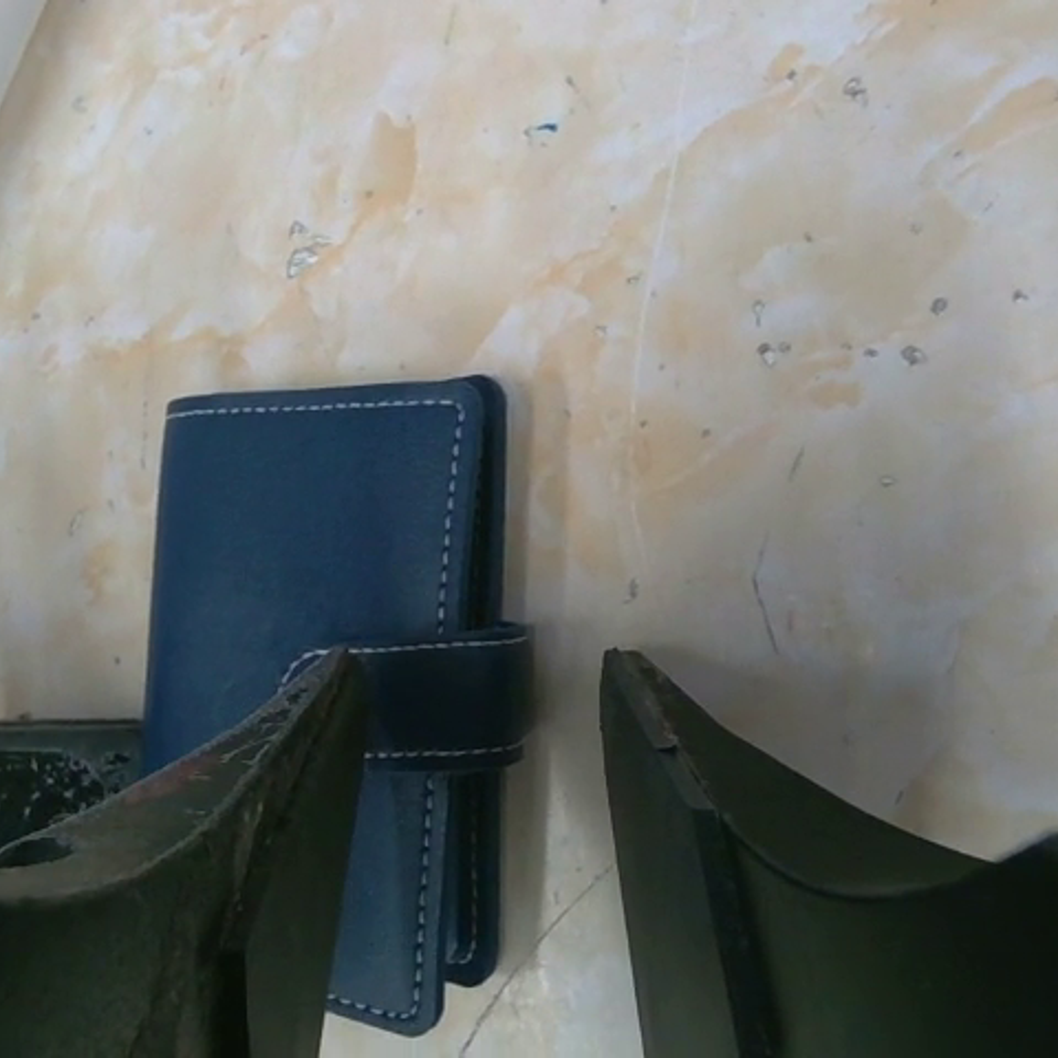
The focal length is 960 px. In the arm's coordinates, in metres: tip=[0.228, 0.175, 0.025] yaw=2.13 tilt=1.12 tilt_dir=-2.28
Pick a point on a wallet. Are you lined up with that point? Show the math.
Wallet: at (333, 486)
Going straight down, the gripper lands at: (487, 666)
Offset right in the image ≈ -0.032 m
Offset up in the image ≈ 0.032 m
Image right, in the arm's axes = (cos(yaw), sin(yaw)) = (cos(2.13), sin(2.13)) = (-0.531, 0.848)
Image up, in the arm's axes = (-sin(yaw), cos(yaw)) = (-0.848, -0.531)
Move = offset right * image right + offset up * image up = -0.032 * (-0.531, 0.848) + 0.032 * (-0.848, -0.531) = (-0.010, -0.044) m
Goal = tip + move = (0.228, 0.175) + (-0.010, -0.044) = (0.218, 0.131) m
Distance to move = sqrt((-0.010)^2 + (-0.044)^2) = 0.045 m
Lined up (within 0.02 m)? 0.045 >= 0.02, so no
